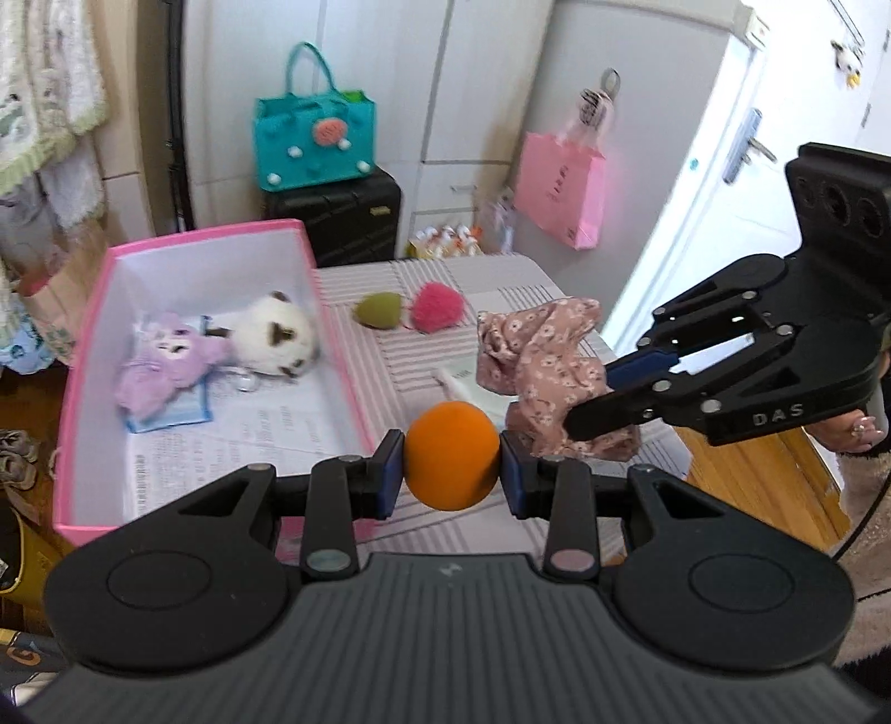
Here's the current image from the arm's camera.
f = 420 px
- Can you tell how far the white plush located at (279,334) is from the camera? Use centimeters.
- About 32.7 cm
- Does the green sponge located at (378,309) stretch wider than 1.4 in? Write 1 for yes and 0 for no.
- 1
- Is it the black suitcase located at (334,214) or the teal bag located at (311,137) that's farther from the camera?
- The black suitcase
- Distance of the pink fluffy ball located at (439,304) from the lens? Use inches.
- About 17.8 in
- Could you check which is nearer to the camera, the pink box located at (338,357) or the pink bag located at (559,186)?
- The pink box
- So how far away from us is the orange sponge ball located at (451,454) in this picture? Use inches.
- About 5.4 in
